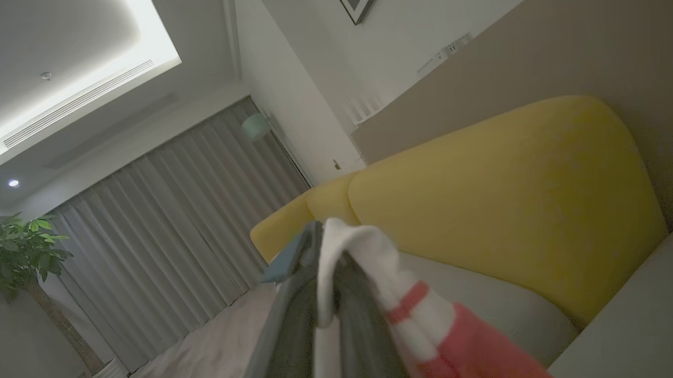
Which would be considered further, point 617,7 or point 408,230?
point 408,230

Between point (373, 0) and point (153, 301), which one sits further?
point (153, 301)

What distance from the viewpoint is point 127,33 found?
2066 millimetres

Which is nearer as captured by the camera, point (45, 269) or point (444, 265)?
point (444, 265)

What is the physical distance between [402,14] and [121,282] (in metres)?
3.76

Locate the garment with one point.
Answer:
(462, 355)

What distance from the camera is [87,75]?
2.16 metres

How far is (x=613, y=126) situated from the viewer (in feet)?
1.88

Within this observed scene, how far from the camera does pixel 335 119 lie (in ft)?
6.15

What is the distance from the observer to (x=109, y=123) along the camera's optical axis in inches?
112.09

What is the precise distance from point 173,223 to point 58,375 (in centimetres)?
172.4

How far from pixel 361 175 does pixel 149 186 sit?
2937 mm

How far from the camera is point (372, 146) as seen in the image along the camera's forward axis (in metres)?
1.71

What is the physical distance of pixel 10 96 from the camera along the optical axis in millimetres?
1863

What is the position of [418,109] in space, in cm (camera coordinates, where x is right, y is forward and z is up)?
(33.5, 118.6, 32.4)

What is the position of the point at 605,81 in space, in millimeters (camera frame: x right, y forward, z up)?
(583, 622, 234)

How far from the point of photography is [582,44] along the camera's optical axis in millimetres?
620

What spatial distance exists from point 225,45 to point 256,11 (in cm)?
119.5
